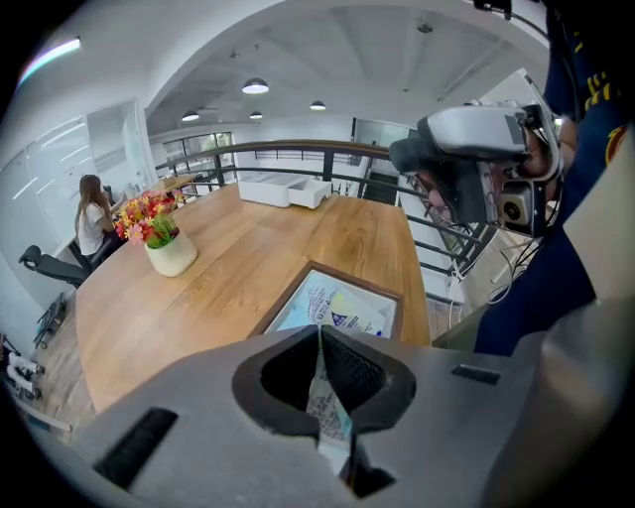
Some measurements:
From the camera, how far is the container at pixel (289, 297)?
Answer:
15.9 cm
In this photo, does point (435, 361) lie less than 8.5 cm from the point the shot was taken from? Yes or no?
Answer:
yes
Estimate how far point (352, 138) lies from the container at pixel (289, 297) in the physical scene.
Answer:
676.0 cm
in the picture how much farther away point (290, 322) is than point (385, 341)
Answer:
6.5 cm
What's the z-distance of point (335, 120) from the camera?
Answer:
459.1 cm
